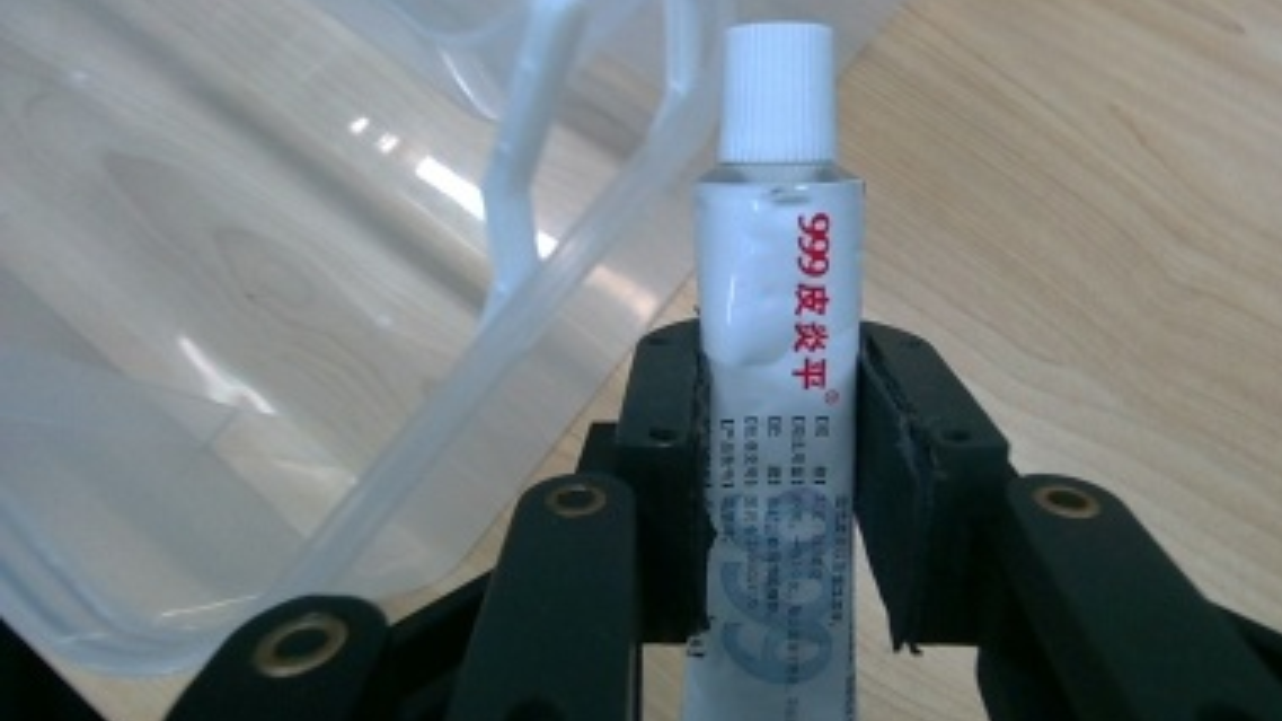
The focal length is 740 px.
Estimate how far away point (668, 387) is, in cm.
8.7
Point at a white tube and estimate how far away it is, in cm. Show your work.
Location: (779, 201)
Edge pixels: (713, 381), (855, 384)
Apparent size = √((855 - 713)² + (384 - 381)²) = 142 px
True size ≈ 1.8 cm
Distance from the camera = focal length × true size / apparent size = 740 × 1.8 / 142 = 9.4 cm
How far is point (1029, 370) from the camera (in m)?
0.241
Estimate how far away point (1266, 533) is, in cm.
22.6
